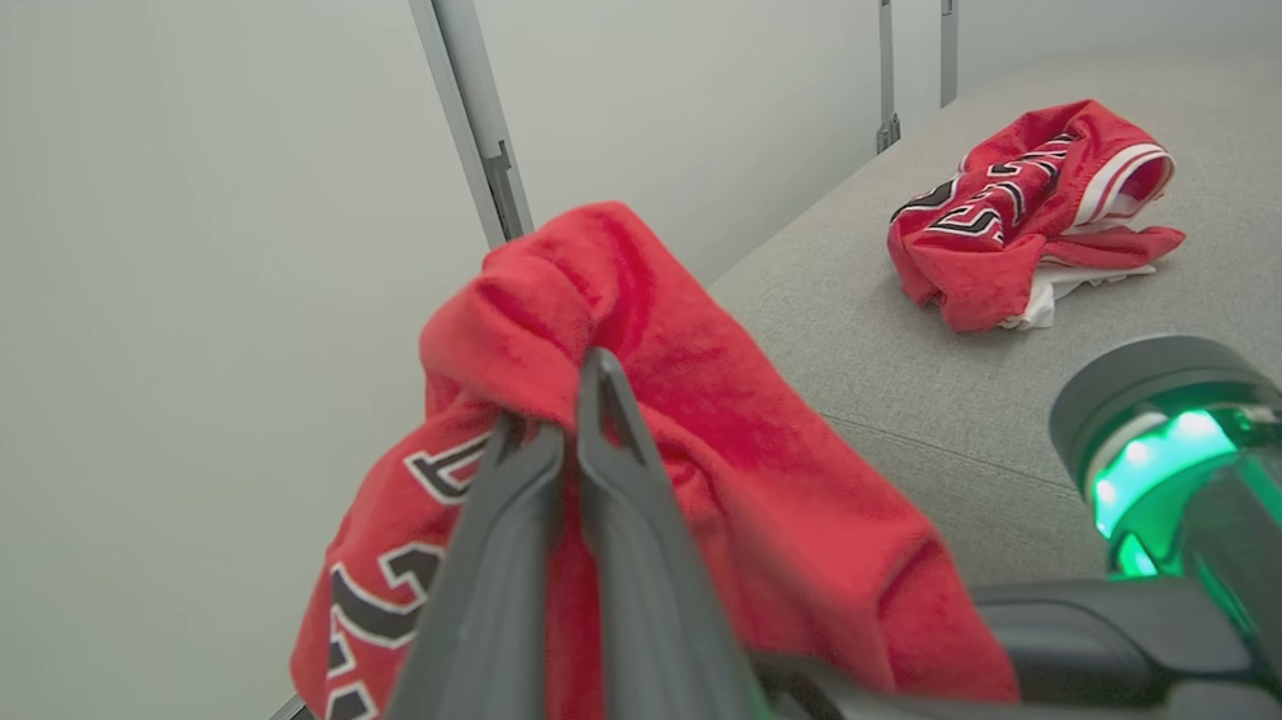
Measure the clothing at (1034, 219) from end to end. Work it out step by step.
Physical size ~ 12.4 cm
Endpoints: (991, 137), (1071, 288)
Size in the image = sqrt((1071 - 991)**2 + (288 - 137)**2) = 171 px
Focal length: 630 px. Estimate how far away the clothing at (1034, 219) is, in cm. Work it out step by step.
Distance from the camera = focal length * physical size / size in the image = 630 * 12.4 / 171 = 45.7 cm
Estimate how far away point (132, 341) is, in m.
0.498
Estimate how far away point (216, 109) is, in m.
0.515
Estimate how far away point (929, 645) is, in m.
0.083
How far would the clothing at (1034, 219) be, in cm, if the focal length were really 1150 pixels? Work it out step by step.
Distance from the camera = focal length * physical size / size in the image = 1150 * 12.4 / 171 = 83.4 cm
